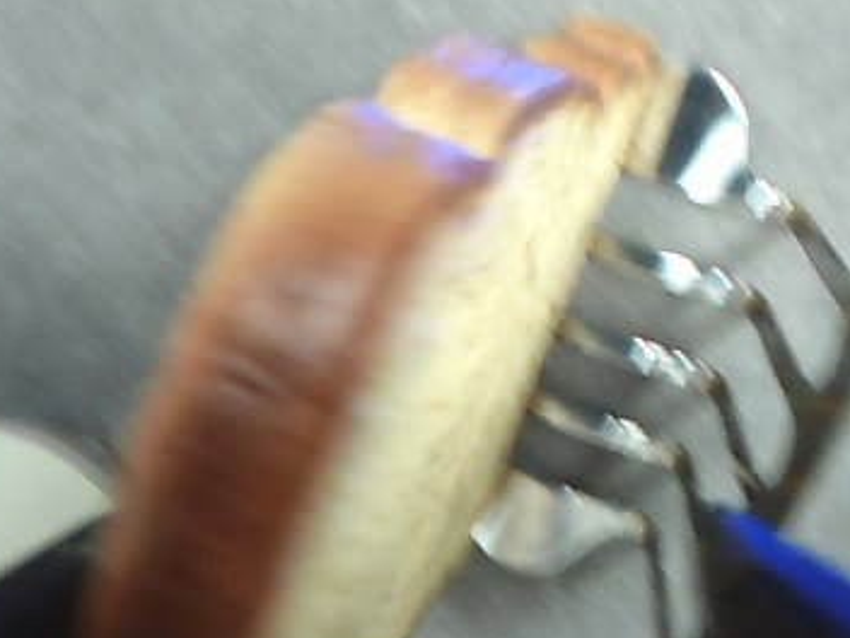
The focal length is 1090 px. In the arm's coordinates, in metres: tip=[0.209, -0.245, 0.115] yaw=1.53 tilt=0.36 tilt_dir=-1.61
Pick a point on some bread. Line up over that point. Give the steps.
Bread: pixel (346, 467)
Going straight down, the gripper lands at: (408, 542)
Gap right in the picture ≈ 0.009 m (as if seen from straight overhead; perspective puts the point's pixel left of the landing spot)
Gap up in the picture ≈ 0.030 m
Picture right, in the arm's axes = (cos(yaw), sin(yaw)) = (cos(1.53), sin(1.53)) = (0.041, 0.999)
Picture up, in the arm's axes = (-sin(yaw), cos(yaw)) = (-0.999, 0.041)
Move = gap right × picture right + gap up × picture up = 0.009 × (0.041, 0.999) + 0.030 × (-0.999, 0.041) = (-0.030, 0.010) m
Target = tip + move = (0.209, -0.245) + (-0.030, 0.010) = (0.179, -0.235) m
Distance to move = √((-0.030)² + 0.010²) = 0.032 m
Lined up already (within 0.02 m)? 0.032 ≥ 0.02, so no
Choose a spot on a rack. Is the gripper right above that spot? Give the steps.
Rack: pixel (773, 339)
Going straight down, the gripper lands at: (408, 542)
Gap right in the picture ≈ 0.036 m
Gap up in the picture ≈ -0.010 m (as if seen from straight overhead; perspective puts the point's pixel above the landing spot)
Picture right, in the arm's axes = (cos(yaw), sin(yaw)) = (cos(1.53), sin(1.53)) = (0.041, 0.999)
Picture up, in the arm's axes = (-sin(yaw), cos(yaw)) = (-0.999, 0.041)
Move = gap right × picture right + gap up × picture up = 0.036 × (0.041, 0.999) + (-0.010) × (-0.999, 0.041) = (0.011, 0.036) m
Target = tip + move = (0.209, -0.245) + (0.011, 0.036) = (0.220, -0.209) m
Distance to move = √(0.011² + 0.036²) = 0.038 m
Lined up (within 0.02 m)? 0.038 ≥ 0.02, so no
